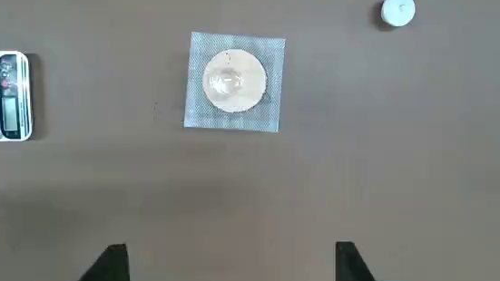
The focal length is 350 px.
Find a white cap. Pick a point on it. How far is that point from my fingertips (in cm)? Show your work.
Where the fingertips would meet: pixel (235, 245), depth ≈ 15.6 cm
White cap: pixel (397, 14), depth ≈ 54.7 cm
Forward = object depth - fingertip depth = 54.7 - 15.6 = 39.1 cm
Right of the fingertips ≈ 23.2 cm
Down from the fingertips ≈ -22.4 cm
Straight-line distance = sqrt(forward^2 + right^2 + down^2) = sqrt(39.1^2 + 23.2^2 + (-22.4)^2) = 50.7 cm
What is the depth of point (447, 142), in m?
0.598
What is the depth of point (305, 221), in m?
0.609
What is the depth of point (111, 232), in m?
0.611
